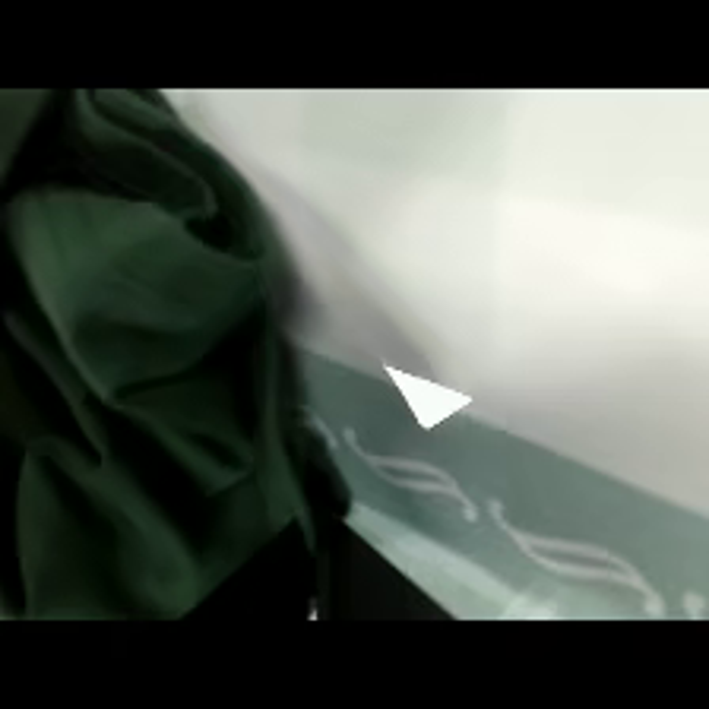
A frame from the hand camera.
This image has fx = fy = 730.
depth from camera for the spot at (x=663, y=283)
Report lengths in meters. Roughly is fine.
0.09 m
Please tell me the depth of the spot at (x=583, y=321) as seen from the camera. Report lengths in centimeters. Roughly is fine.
10 cm
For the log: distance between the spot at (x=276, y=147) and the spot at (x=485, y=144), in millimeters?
43 mm
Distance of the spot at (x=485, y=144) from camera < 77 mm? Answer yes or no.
no
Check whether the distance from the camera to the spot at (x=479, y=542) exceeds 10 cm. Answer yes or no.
yes
